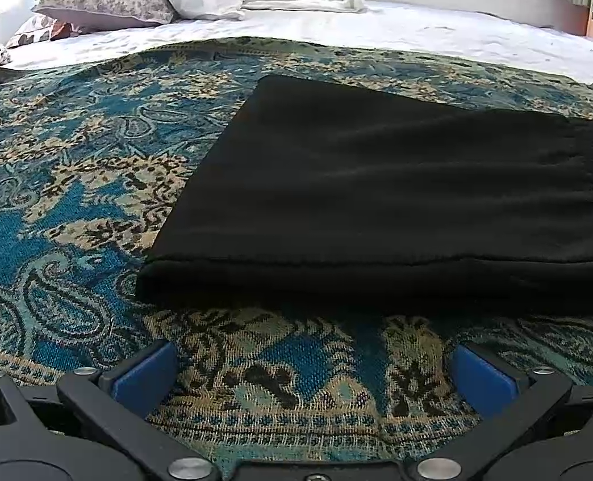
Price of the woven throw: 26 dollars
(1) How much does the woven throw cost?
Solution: The woven throw costs 26 dollars.
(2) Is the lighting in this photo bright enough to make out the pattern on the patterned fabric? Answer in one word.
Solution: Yes
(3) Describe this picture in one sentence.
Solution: A folded black cloth item lies on a blue and tan paisley fabric spread over white bedding, with a gripper's two blue-padded jaws in the foreground.
(4) Compute the depth of the teal paisley bedspread at (36,204) in camera coordinates. Use cm.
Solution: 24.4
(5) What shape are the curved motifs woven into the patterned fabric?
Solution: They are curled teardrop shapes.
(6) In terms of depth, which comes first from the camera: the point at (365,269) or the point at (313,184)?
Solution: point at (365,269)
(7) Taking the point at (534,298) as the reference, how far behind it is the point at (326,163) in depth (cm)?
Solution: 9.2
(8) How far would I have to move to get from the point at (433,275) to the teal paisley bedspread at (36,204) in a straight line (cm)?
Solution: 24.5
